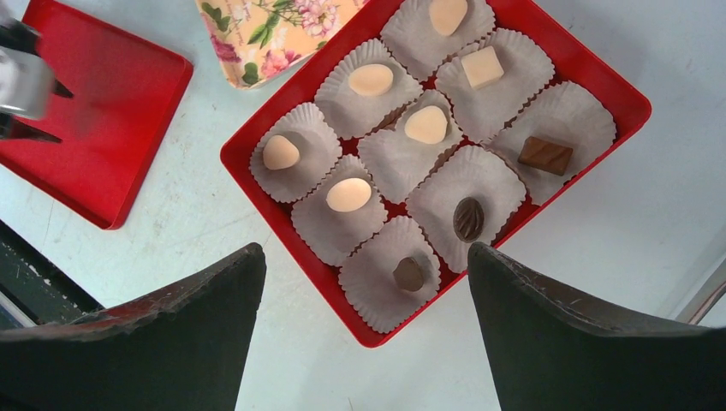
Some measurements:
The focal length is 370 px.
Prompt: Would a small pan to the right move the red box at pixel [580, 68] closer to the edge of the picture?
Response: no

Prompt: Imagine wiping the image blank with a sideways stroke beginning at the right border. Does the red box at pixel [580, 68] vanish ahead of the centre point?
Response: yes

